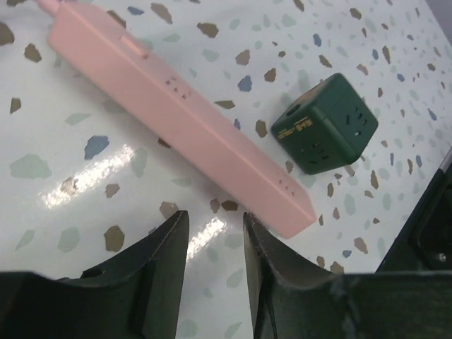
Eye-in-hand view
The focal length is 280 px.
### If the camera were pointing due south, would the long pink plastic power strip at (x=85, y=35) be east or west of the dark green cube adapter at (x=325, y=130)?
(A) east
(B) west
A

### Suppose the dark green cube adapter at (x=325, y=130) and the long pink plastic power strip at (x=85, y=35) switched positions. On which side of the dark green cube adapter at (x=325, y=130) would the long pink plastic power strip at (x=85, y=35) then be, right or left?
(A) right
(B) left
A

